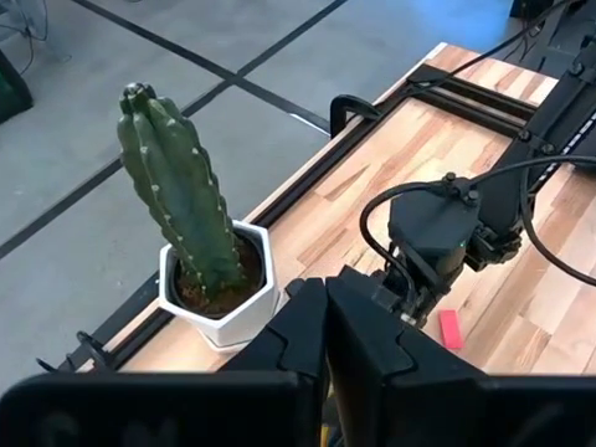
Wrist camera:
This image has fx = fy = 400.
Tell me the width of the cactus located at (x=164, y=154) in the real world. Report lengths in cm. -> 6.2
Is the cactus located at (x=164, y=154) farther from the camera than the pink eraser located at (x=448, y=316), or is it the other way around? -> pink eraser
